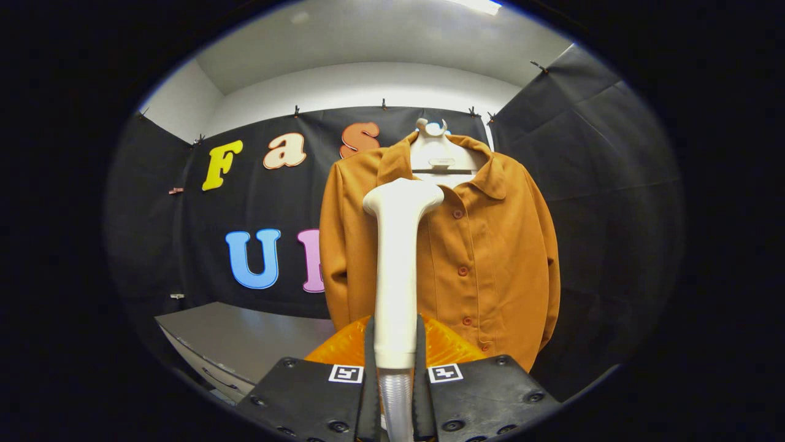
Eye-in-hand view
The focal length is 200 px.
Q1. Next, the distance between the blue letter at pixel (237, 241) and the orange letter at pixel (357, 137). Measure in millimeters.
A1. The vector from the blue letter at pixel (237, 241) to the orange letter at pixel (357, 137) has a length of 807 mm.

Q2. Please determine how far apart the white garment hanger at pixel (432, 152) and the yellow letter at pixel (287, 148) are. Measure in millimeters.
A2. In the real scene, the white garment hanger at pixel (432, 152) and the yellow letter at pixel (287, 148) are separated by 820 mm, point to point.

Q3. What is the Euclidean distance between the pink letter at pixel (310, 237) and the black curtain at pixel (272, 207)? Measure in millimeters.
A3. The segment joining the pink letter at pixel (310, 237) and the black curtain at pixel (272, 207) has a length of 244 mm.

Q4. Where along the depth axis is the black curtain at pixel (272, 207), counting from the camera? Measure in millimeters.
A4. In this image, the depth of the black curtain at pixel (272, 207) is roughly 768 mm.

